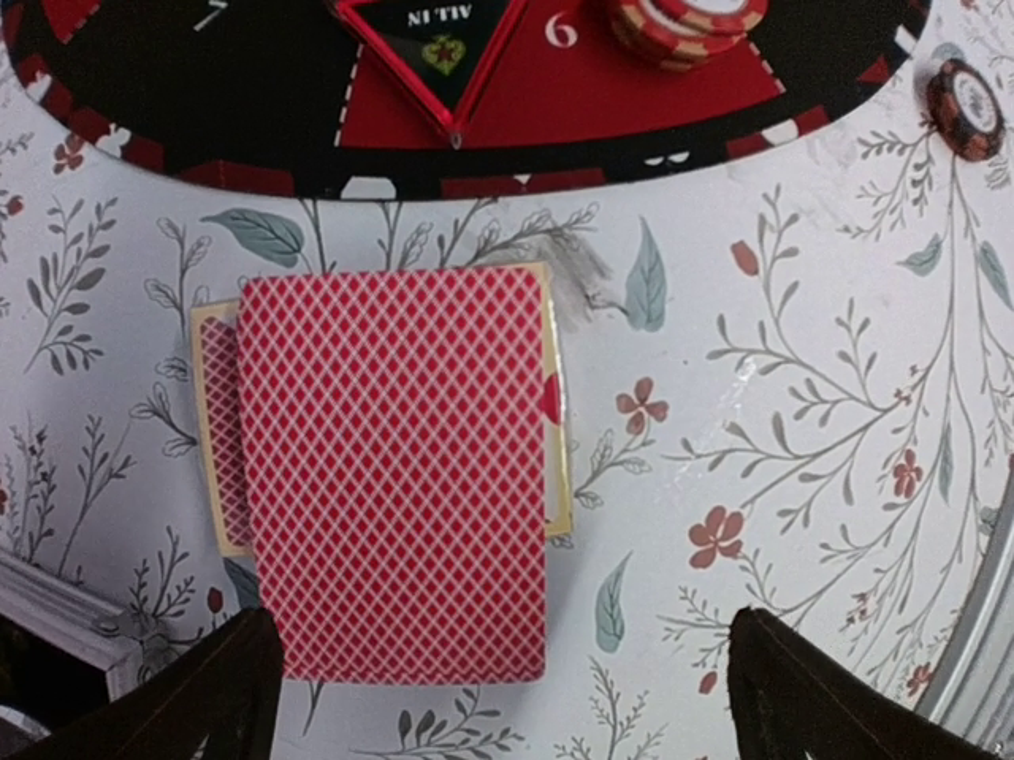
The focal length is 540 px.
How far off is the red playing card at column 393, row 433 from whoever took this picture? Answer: 0.105 m
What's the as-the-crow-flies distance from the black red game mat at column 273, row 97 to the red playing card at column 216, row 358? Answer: 0.081 m
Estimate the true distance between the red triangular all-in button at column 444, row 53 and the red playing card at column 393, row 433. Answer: 0.108 m
